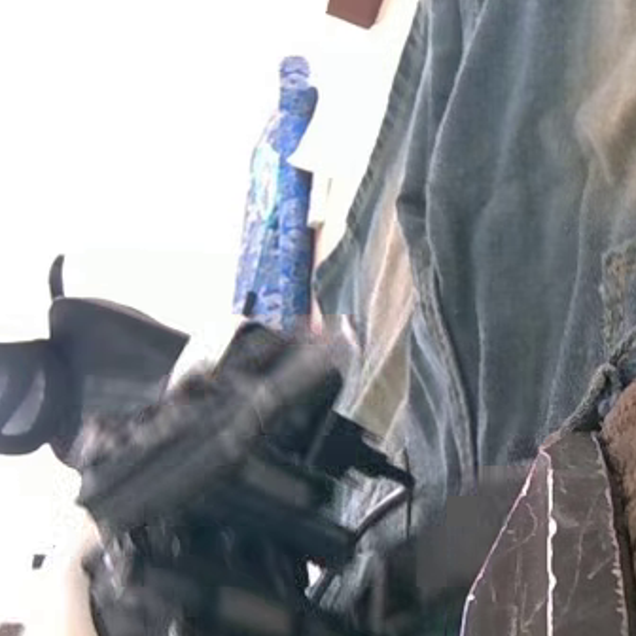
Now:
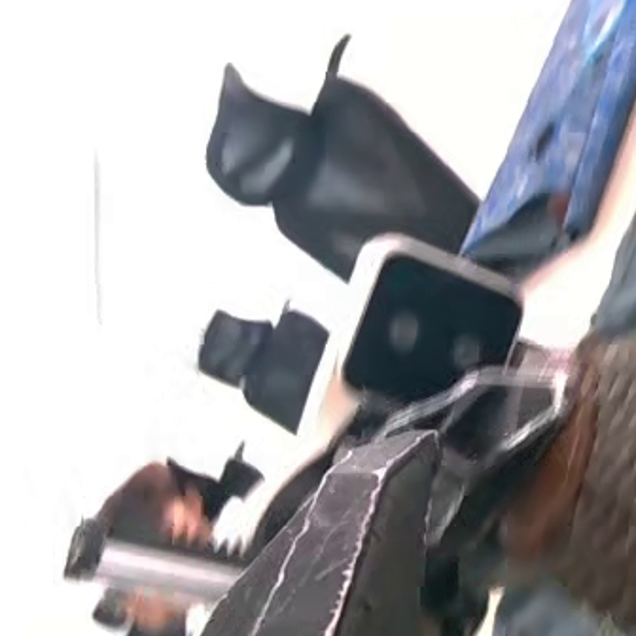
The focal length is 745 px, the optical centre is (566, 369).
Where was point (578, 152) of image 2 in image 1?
[278, 310]
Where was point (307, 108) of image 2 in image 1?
[45, 337]
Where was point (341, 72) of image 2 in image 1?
[67, 293]
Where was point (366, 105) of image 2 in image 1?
[103, 314]
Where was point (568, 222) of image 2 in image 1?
hidden
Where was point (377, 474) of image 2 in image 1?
on the gripper
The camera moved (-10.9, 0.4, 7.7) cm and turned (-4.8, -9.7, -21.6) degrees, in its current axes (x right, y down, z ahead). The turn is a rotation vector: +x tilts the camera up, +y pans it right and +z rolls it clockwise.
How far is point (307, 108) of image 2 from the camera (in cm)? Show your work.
Match in image 1: (45, 337)
Lens distortion: too large to triangulate
Estimated depth ≈ 111.2 cm
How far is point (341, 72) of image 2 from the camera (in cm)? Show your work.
Match in image 1: (67, 293)
Lens distortion: too large to triangulate
Estimated depth ≈ 108.7 cm
